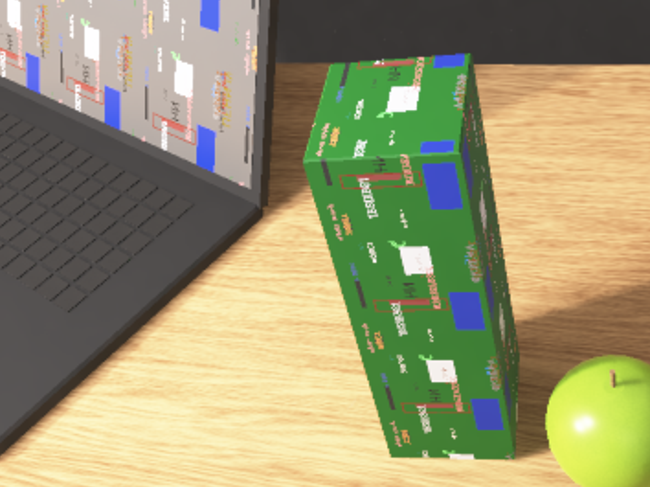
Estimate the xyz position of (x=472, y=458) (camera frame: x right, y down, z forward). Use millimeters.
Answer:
(75, 108, 556)

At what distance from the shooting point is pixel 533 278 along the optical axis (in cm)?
63.4

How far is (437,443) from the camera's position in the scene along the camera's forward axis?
0.552m

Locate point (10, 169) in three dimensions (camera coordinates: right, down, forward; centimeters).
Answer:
(-23.7, -5.6, 80.6)

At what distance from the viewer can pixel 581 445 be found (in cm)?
49.4

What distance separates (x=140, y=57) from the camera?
758 millimetres

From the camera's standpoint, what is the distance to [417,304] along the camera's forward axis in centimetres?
47.9

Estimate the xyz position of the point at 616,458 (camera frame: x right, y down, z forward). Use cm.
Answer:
(13.0, 9.5, 48.7)

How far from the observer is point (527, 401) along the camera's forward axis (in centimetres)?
57.4

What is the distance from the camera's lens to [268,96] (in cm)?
68.4

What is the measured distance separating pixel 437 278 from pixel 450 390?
78 millimetres

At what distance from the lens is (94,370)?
25.83 inches

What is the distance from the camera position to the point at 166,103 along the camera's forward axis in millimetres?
752
